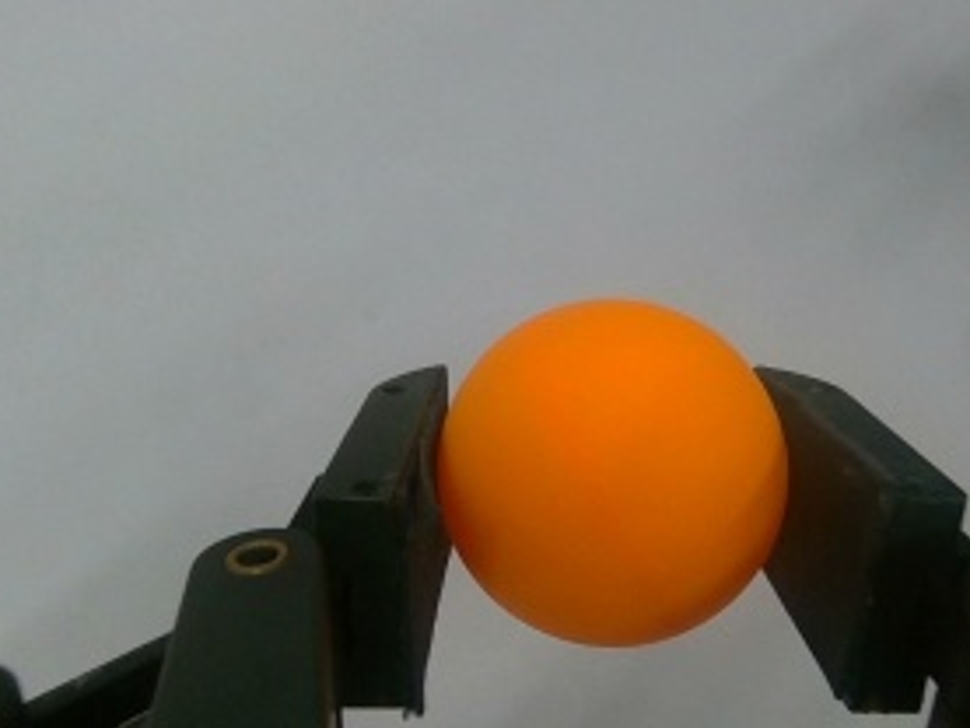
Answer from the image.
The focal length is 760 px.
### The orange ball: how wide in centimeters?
Around 4.0 centimeters

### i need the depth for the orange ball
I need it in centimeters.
Around 8.3 centimeters

